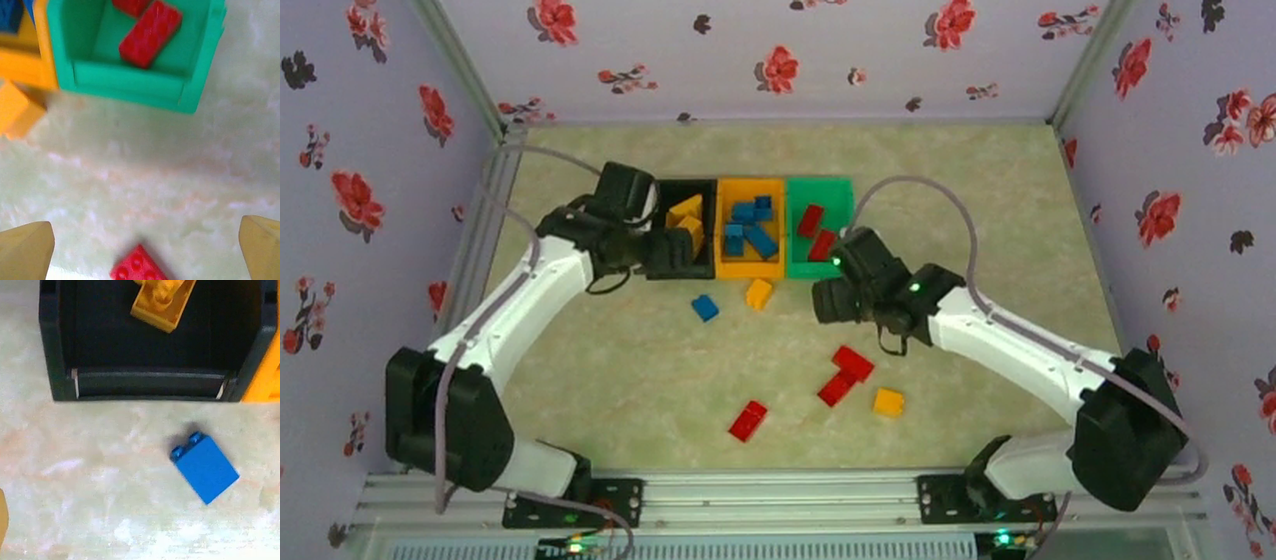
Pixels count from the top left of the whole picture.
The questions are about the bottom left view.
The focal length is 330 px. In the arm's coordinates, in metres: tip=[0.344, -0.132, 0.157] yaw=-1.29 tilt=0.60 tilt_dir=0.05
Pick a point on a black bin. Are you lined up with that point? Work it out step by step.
Black bin: at (153, 385)
Where the gripper would land if lowered straight down: (118, 437)
Error right in the picture ≈ 0.018 m
Error up in the picture ≈ 0.035 m
Picture right, in the arm's axes = (cos(yaw), sin(yaw)) = (cos(-1.29), sin(-1.29)) = (0.277, -0.961)
Picture up, in the arm's axes = (-sin(yaw), cos(yaw)) = (0.961, 0.277)
Move = error right · picture right + error up · picture up = 0.018 · (0.277, -0.961) + 0.035 · (0.961, 0.277) = (0.039, -0.008) m
New position = tip + move = (0.344, -0.132) + (0.039, -0.008) = (0.383, -0.140) m
Distance to move = √(0.039² + (-0.008)²) = 0.040 m
Lined up (within 0.02 m)? 0.040 ≥ 0.02, so no
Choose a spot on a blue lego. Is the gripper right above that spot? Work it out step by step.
Blue lego: at (204, 468)
Where the gripper would land if lowered straight down: (118, 437)
Error right in the picture ≈ 0.059 m
Error up in the picture ≈ -0.019 m
Picture right, in the arm's axes = (cos(yaw), sin(yaw)) = (cos(-1.29), sin(-1.29)) = (0.277, -0.961)
Picture up, in the arm's axes = (-sin(yaw), cos(yaw)) = (0.961, 0.277)
Move = error right · picture right + error up · picture up = 0.059 · (0.277, -0.961) + (-0.019) · (0.961, 0.277) = (-0.002, -0.062) m
New position = tip + move = (0.344, -0.132) + (-0.002, -0.062) = (0.342, -0.194) m
Distance to move = √((-0.002)² + (-0.062)²) = 0.062 m
Lined up (within 0.02 m)? 0.062 ≥ 0.02, so no
